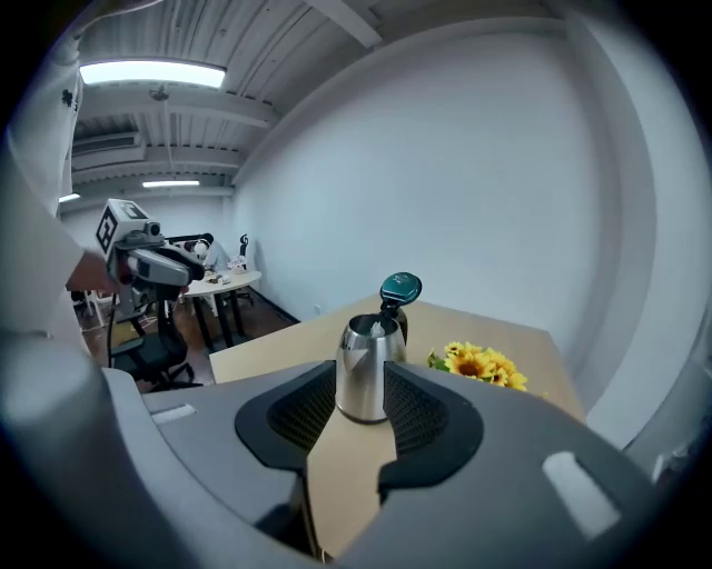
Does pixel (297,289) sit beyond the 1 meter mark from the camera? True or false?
true
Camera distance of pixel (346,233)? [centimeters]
130.1 centimeters
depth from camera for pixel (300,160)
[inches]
59.5 inches
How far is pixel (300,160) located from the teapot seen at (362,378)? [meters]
2.019 meters
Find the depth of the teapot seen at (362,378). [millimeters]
265 millimeters
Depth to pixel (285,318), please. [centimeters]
240.5 centimeters
